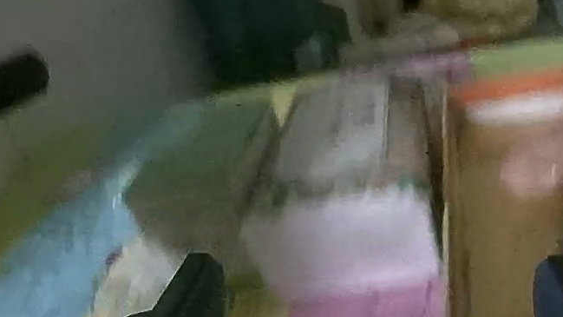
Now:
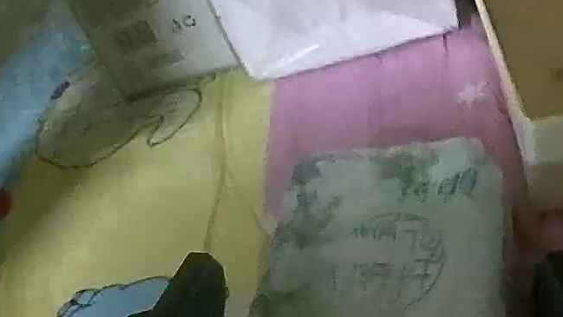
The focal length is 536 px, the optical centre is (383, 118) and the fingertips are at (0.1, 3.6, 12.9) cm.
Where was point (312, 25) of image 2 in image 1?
[323, 267]
